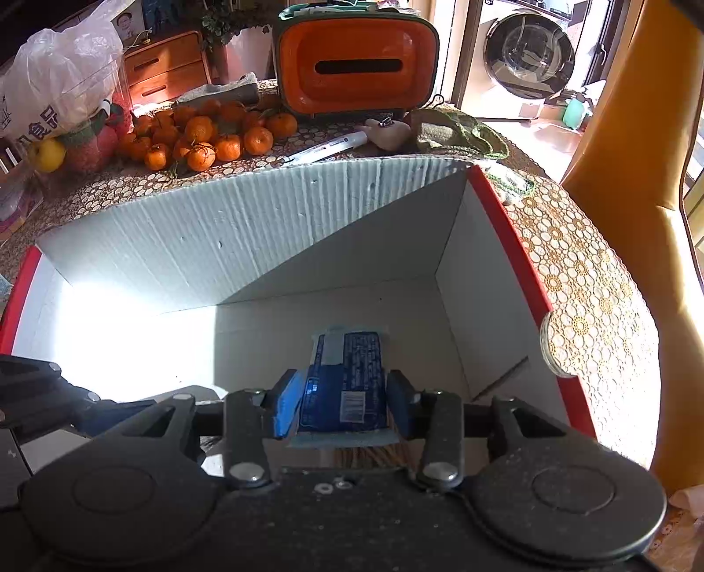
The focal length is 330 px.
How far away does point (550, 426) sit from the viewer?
0.067 meters

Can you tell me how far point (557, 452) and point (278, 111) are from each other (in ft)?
1.320

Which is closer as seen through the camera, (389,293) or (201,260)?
(201,260)

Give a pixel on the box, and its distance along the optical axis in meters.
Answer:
(220, 242), 0.180 meters

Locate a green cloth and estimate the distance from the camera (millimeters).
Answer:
[458,132], 286 millimeters

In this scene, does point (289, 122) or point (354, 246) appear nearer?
point (354, 246)

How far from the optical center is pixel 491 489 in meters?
0.048

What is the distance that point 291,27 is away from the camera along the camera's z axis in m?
0.246

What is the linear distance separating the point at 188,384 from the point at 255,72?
1557mm

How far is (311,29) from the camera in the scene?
252 mm

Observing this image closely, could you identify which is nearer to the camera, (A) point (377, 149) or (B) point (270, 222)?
(B) point (270, 222)

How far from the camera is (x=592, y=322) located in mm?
227

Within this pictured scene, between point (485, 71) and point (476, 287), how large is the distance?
1509mm

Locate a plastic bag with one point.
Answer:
(57, 88)

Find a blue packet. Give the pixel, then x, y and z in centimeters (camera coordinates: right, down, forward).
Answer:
(348,374), at (0.1, 3.5, 15.3)

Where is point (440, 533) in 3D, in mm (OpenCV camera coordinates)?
(15, 37, 41)

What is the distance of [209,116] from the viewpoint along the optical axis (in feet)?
1.157

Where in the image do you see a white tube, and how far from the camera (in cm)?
[328,150], 32.0 cm

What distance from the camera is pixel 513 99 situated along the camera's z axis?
1.281m

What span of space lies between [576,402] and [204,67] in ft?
5.298

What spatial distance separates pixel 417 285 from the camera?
0.781ft

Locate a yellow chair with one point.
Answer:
[638, 154]

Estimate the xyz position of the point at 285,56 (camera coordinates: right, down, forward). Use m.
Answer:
(-0.064, -0.260, 0.276)
